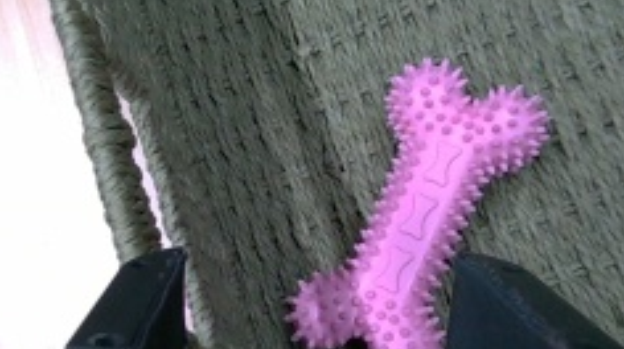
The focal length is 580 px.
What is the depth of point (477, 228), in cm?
22.4
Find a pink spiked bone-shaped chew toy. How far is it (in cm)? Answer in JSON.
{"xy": [424, 241], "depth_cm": 19.9}
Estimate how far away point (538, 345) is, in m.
0.074
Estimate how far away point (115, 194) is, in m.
0.124
